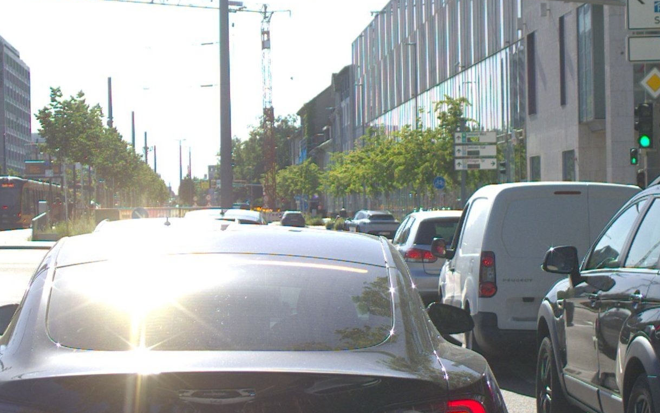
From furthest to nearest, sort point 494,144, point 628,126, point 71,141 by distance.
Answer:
1. point 494,144
2. point 71,141
3. point 628,126

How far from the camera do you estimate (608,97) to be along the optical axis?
7111 cm

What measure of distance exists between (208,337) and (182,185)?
5427cm

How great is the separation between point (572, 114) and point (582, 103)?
2292 millimetres

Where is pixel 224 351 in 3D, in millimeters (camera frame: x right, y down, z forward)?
(-470, 640, 8233)

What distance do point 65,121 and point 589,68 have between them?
827 inches

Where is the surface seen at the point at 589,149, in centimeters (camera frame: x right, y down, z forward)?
(1032, -223, 7422)

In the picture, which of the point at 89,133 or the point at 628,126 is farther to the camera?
the point at 89,133

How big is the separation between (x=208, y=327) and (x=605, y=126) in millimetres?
66509

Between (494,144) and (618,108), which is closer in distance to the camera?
(618,108)

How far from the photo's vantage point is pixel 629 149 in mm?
67867

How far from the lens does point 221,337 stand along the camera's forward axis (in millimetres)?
8150

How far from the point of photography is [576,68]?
77.4 meters

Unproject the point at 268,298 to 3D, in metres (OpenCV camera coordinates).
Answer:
(-0.19, 0.28, 5.72)

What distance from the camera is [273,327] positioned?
8267mm

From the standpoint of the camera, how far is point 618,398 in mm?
10393

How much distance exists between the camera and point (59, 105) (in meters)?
73.6

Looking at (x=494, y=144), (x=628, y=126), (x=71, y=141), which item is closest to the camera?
(x=628, y=126)

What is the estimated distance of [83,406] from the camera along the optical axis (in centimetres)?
522

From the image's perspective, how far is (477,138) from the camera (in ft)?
261

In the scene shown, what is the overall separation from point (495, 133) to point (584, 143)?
494 cm

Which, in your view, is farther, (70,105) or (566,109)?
(566,109)

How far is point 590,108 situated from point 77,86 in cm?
2053
